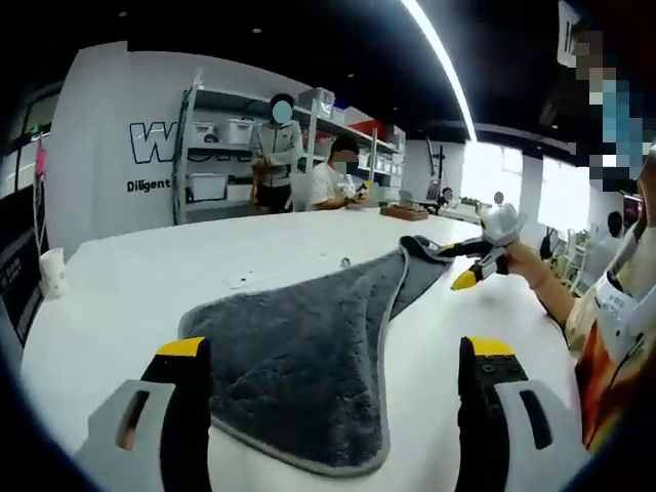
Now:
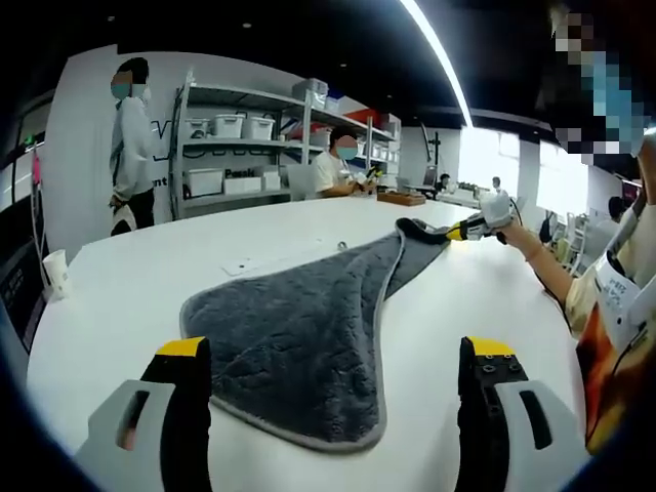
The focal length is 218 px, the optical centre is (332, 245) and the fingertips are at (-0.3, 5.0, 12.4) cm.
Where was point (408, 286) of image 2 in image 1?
[411, 307]
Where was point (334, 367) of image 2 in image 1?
[339, 393]
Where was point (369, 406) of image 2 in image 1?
[372, 431]
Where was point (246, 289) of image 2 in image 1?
[248, 305]
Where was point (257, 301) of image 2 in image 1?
[260, 319]
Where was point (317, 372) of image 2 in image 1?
[321, 398]
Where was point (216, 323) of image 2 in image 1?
[217, 340]
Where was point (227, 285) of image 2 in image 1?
[228, 299]
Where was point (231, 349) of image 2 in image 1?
[232, 369]
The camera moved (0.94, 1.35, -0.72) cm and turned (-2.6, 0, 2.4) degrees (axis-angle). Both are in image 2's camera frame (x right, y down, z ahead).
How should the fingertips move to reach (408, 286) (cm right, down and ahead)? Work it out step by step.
Same point in image 1: (411, 307)
Lens distortion: small
With the camera's turn undone = (411, 307) rotated by (2.6, 0, -2.4) degrees = (412, 293)
Shift in y = 293 − 286 = 7 px, too small to triangulate
Depth by eye ≈ 35.0 cm
Right of the camera ≈ 13.0 cm
Down from the camera ≈ 7.0 cm
Offset = (right, down, depth) − fingertips = (13.0, 7.0, 35.0) − (-0.3, 5.0, 12.4) = (13.3, 2.0, 22.6) cm
Between the fingers? no
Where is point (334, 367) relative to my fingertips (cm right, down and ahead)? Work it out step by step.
Same point in image 1: (339, 393)
Lens distortion: too large to triangulate
Depth by eye ≈ 17.8 cm
Right of the camera ≈ 0.2 cm
Down from the camera ≈ 11.3 cm
Offset = (right, down, depth) − fingertips = (0.2, 11.3, 17.8) − (-0.3, 5.0, 12.4) = (0.5, 6.3, 5.4) cm
Between the fingers? no
